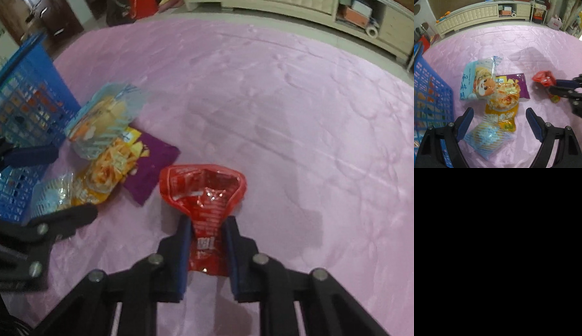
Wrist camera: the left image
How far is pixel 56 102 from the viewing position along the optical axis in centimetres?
18.7

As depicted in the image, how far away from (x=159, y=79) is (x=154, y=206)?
0.498ft

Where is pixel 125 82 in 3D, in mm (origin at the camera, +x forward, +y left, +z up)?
(229, 108, 113)

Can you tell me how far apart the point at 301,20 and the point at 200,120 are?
4.571 ft

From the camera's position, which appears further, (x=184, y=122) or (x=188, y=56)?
(x=188, y=56)

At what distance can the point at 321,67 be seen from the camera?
0.180 m

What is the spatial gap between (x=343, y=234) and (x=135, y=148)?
0.605 feet

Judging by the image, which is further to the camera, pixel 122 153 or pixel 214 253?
pixel 122 153

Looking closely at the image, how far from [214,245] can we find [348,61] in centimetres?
26.4

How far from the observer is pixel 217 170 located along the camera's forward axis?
0.118 meters

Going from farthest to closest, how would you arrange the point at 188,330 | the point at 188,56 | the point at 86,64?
the point at 86,64
the point at 188,56
the point at 188,330

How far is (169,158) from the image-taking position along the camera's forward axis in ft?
0.532

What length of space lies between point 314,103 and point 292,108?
0.025 m

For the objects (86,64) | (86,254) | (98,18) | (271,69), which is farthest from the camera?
(98,18)

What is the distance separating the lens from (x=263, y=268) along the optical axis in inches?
2.77

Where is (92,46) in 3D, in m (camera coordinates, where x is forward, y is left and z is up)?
(0.344, 0.271, 0.288)

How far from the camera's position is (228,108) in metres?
0.174

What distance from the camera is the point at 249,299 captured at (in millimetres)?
64

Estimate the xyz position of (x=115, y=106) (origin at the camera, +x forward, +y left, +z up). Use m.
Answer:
(0.174, 0.089, 0.061)

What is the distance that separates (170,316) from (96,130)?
0.566 ft

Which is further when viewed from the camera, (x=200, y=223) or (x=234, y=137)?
(x=234, y=137)

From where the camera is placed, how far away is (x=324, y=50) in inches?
7.62

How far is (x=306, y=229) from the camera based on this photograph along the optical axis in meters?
0.118
